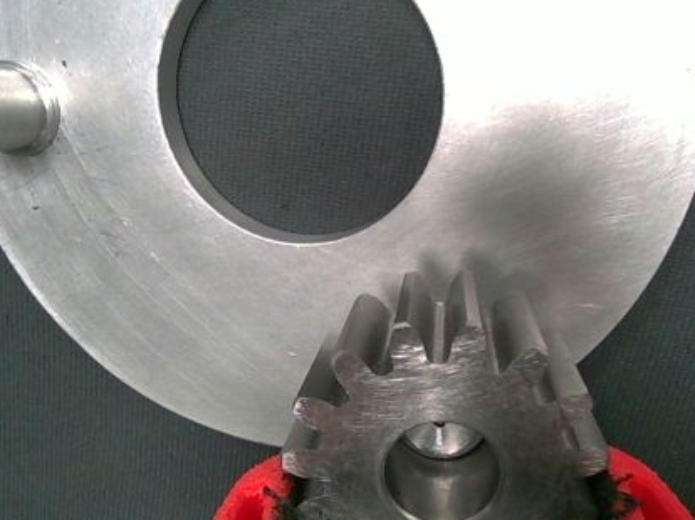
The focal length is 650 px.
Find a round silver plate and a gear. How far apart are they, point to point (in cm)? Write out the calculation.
Round silver plate: at (573, 12), depth ~ 9.8 cm
Gear: at (447, 440), depth ~ 9.1 cm
Gap in the image plane ~ 6.7 cm
Depth gap = 9.8 - 9.1 = 0.7 cm
Straight-line distance = sqrt(gap in the image plane**2 + depth gap**2) = sqrt(6.7**2 + 0.7**2) = 6.7 cm
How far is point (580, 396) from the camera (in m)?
0.078
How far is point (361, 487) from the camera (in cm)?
8.3
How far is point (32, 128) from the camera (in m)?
0.111
